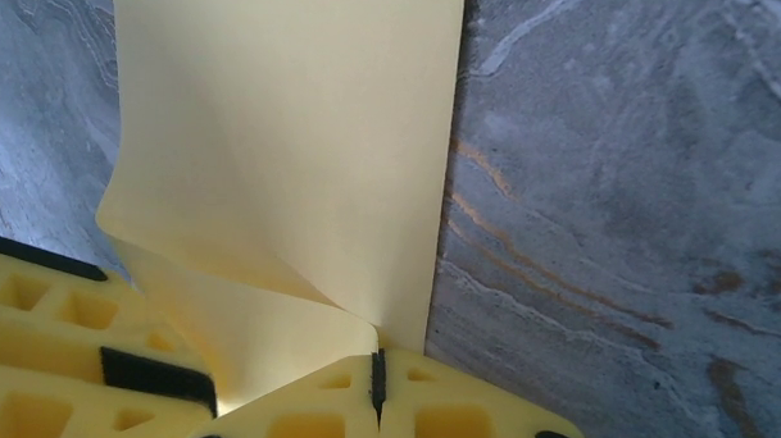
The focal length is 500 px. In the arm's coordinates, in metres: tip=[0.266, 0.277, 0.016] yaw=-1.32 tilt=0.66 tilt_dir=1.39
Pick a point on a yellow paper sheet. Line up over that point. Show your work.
Yellow paper sheet: at (289, 9)
Where the gripper would land: (387, 370)
Error right in the image ≈ -0.018 m
Error up in the image ≈ 0.068 m
Image right, in the arm's axes = (cos(yaw), sin(yaw)) = (cos(-1.32), sin(-1.32)) = (0.248, -0.969)
Image up, in the arm's axes = (-sin(yaw), cos(yaw)) = (0.969, 0.248)
Move = error right × image right + error up × image up = -0.018 × (0.248, -0.969) + 0.068 × (0.969, 0.248) = (0.061, 0.034) m
Target = tip + move = (0.266, 0.277) + (0.061, 0.034) = (0.327, 0.311) m
Distance to move = √(0.061² + 0.034²) = 0.070 m
Already lined up (within 0.02 m)? 0.070 ≥ 0.02, so no
